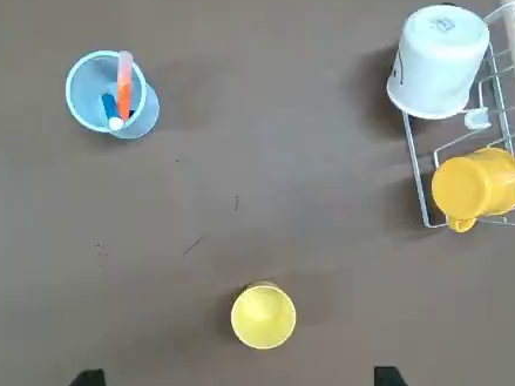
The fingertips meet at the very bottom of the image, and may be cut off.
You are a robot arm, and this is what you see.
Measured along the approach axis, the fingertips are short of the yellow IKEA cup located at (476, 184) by 30 cm.
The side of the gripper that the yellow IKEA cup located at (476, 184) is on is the right.
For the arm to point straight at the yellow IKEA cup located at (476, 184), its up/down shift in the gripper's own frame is 5 cm up.
